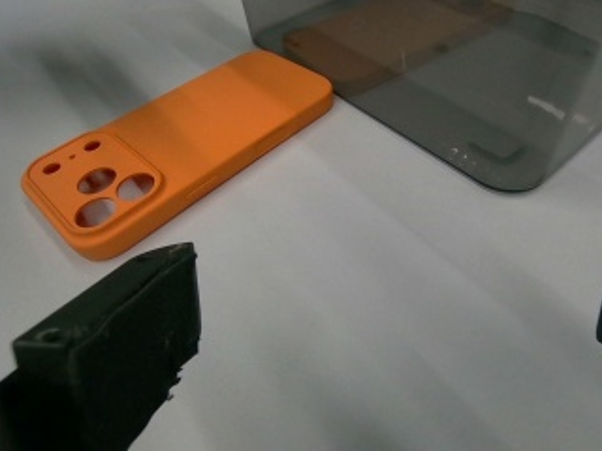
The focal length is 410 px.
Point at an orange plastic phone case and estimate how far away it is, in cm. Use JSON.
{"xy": [121, 179], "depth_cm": 18.3}
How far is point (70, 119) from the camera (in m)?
0.240
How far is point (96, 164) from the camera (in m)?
0.190
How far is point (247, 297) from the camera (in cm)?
15.8
